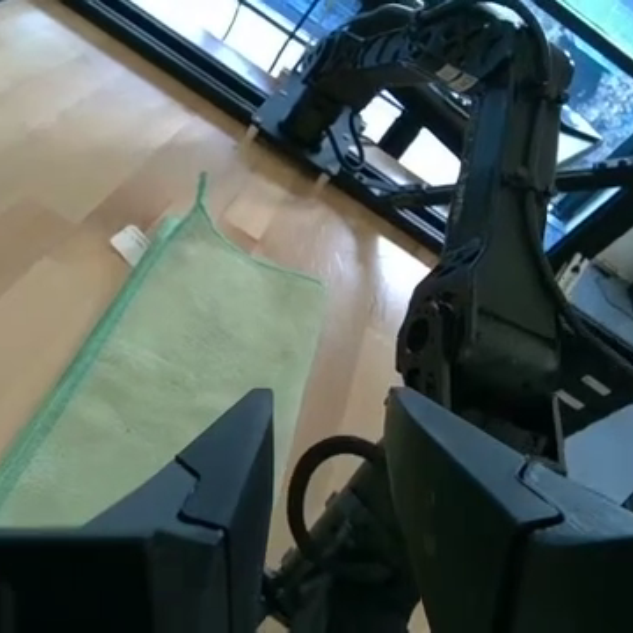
the pale olive-green towel at (204, 334) L-R distance from jaws: 0.07 m to the left.
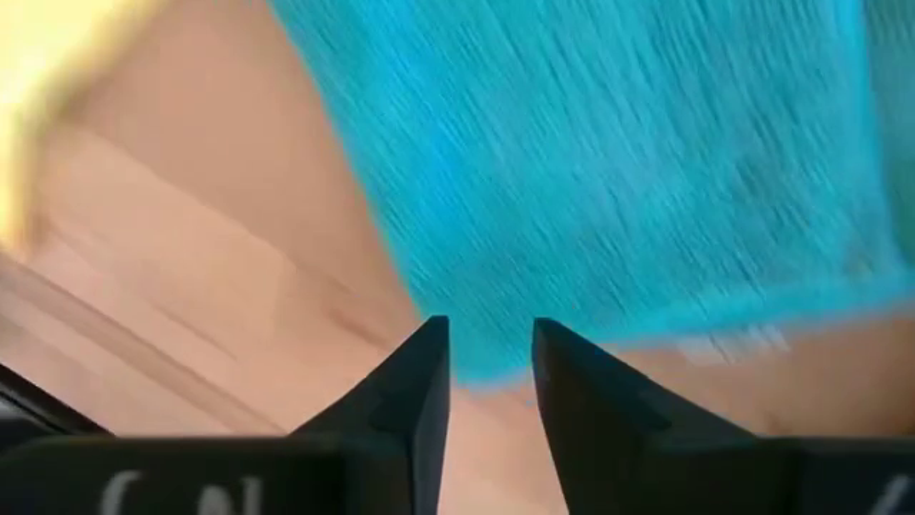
the yellow towel at (65, 36) L-R distance from jaws: 0.16 m to the left.
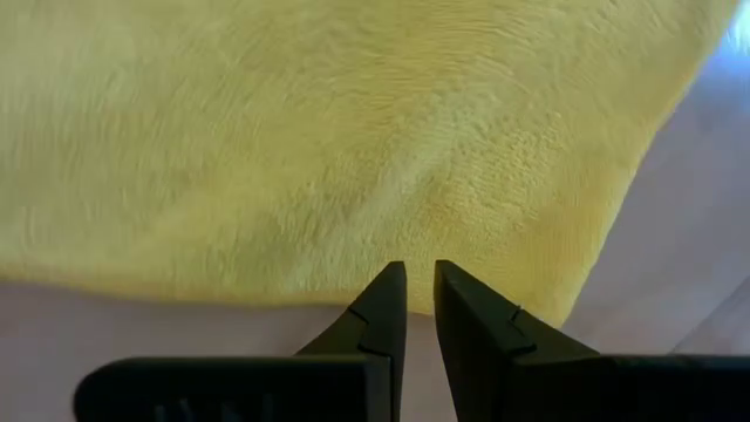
the yellow towel at (259, 145) L-R distance from jaws: 0.05 m to the left.
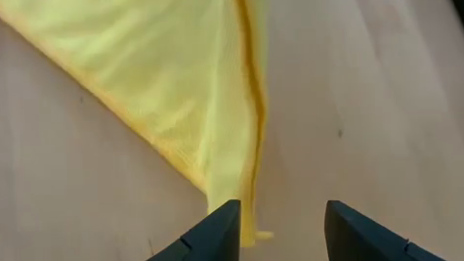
the yellow towel at (154, 41) L-R distance from jaws: 0.07 m to the left.
